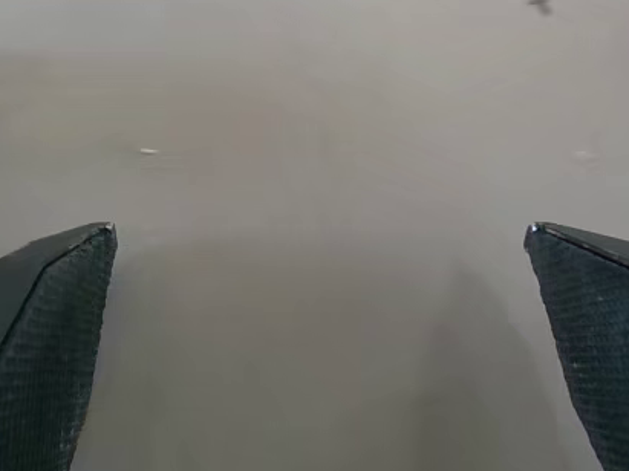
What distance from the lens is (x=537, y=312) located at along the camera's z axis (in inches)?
4.27

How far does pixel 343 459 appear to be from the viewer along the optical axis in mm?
89

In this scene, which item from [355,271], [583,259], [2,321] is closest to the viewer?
[2,321]

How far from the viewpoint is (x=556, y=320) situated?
0.097 m

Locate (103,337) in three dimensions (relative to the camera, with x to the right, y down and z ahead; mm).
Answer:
(-32, 16, 91)

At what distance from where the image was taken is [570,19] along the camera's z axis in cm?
17.4

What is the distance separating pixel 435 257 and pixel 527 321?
19mm

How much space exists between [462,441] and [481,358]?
0.015 m

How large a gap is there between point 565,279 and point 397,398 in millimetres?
31

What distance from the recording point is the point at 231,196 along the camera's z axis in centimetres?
11.4

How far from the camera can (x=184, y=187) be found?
0.113m

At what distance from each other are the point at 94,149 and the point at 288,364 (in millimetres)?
56

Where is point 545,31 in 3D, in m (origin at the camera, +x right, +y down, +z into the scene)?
(0.063, -0.056, 0.168)

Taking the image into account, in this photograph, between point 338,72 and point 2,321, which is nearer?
point 2,321

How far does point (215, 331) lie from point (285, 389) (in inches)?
0.56

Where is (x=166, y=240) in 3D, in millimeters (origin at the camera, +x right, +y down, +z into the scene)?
(-26, 1, 105)

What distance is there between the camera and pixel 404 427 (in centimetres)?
9.2

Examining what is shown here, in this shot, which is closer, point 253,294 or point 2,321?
point 2,321

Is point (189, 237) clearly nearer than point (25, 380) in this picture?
No

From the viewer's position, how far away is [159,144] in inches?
4.65

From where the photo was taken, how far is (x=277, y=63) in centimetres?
13.9

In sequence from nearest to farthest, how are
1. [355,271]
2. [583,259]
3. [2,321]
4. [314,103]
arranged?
[2,321] → [583,259] → [355,271] → [314,103]

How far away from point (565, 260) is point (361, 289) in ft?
0.107
